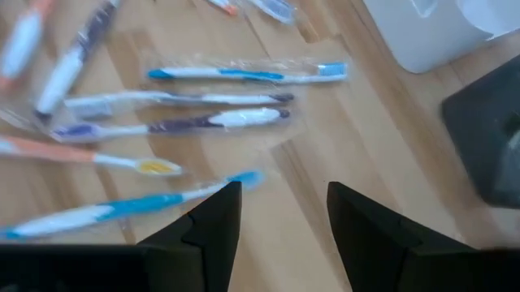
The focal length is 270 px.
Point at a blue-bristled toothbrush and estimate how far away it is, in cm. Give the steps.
Location: (331, 70)
Edges: (150, 77), (346, 72)
Apparent size = sqrt((346 - 150)**2 + (77 - 72)**2) = 196 px
Actual size ~ 18.2 cm
Distance from the camera = focal length * actual size / apparent size = 270 * 18.2 / 196 = 25.1 cm
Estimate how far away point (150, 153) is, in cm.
21.1
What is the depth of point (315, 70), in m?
0.264
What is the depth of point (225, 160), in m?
0.223
